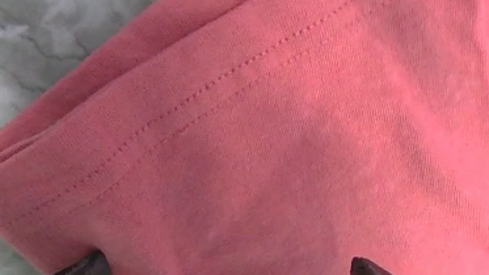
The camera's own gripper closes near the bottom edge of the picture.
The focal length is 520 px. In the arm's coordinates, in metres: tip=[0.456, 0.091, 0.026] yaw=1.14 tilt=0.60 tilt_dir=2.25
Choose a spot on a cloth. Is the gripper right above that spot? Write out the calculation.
Cloth: pixel (410, 79)
Where the gripper would land: (217, 254)
Gap right in the image ≈ 0.060 m
Gap up in the image ≈ 0.051 m
Image right, in the arm's axes = (cos(yaw), sin(yaw)) = (cos(1.14), sin(1.14)) = (0.418, 0.909)
Image up, in the arm's axes = (-sin(yaw), cos(yaw)) = (-0.909, 0.418)
Move = gap right × image right + gap up × image up = 0.060 × (0.418, 0.909) + 0.051 × (-0.909, 0.418) = (-0.021, 0.076) m
Goal = tip + move = (0.456, 0.091) + (-0.021, 0.076) = (0.435, 0.167) m
Length of the move = √((-0.021)² + 0.076²) = 0.079 m
Lined up (within 0.02 m)? 0.079 ≥ 0.02, so no
